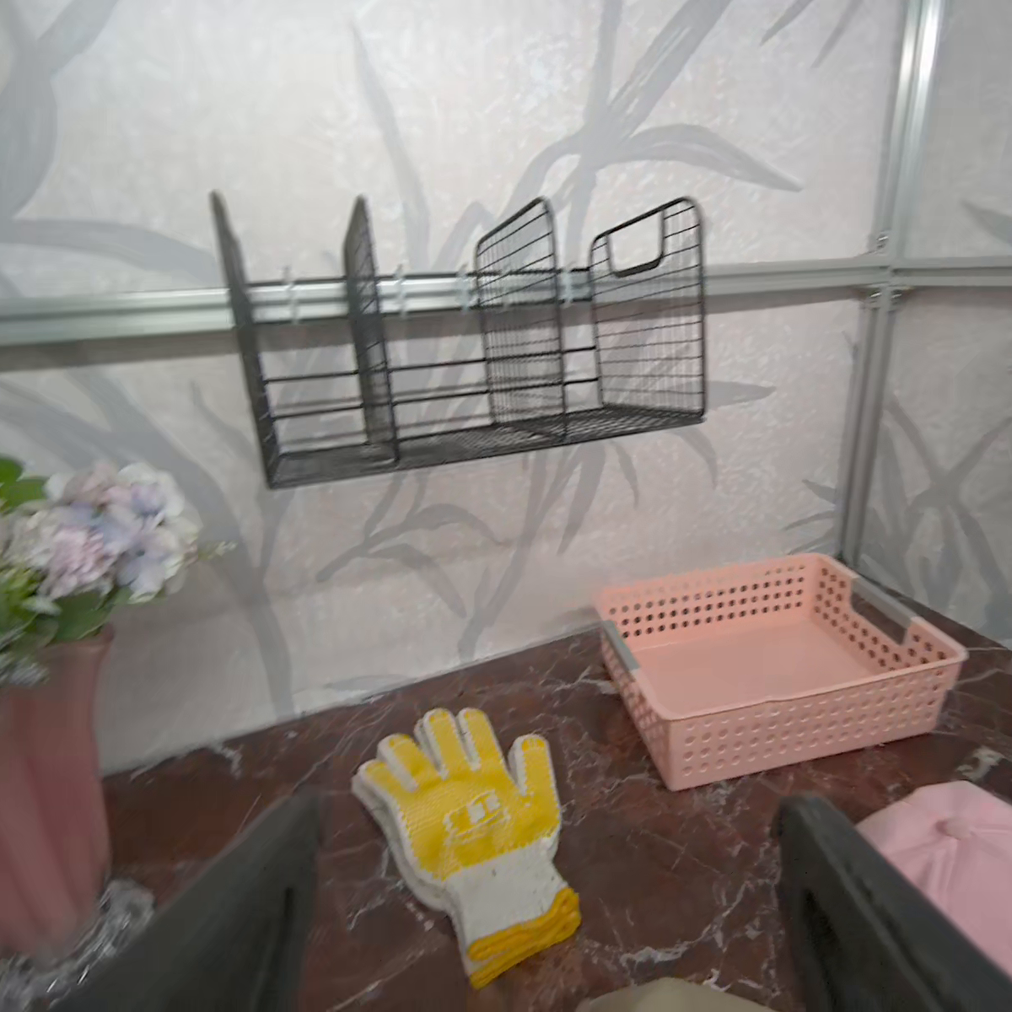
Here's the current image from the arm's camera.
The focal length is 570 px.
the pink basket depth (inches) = 23.7
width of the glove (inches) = 5.1
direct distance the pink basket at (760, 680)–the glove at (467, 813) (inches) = 12.9
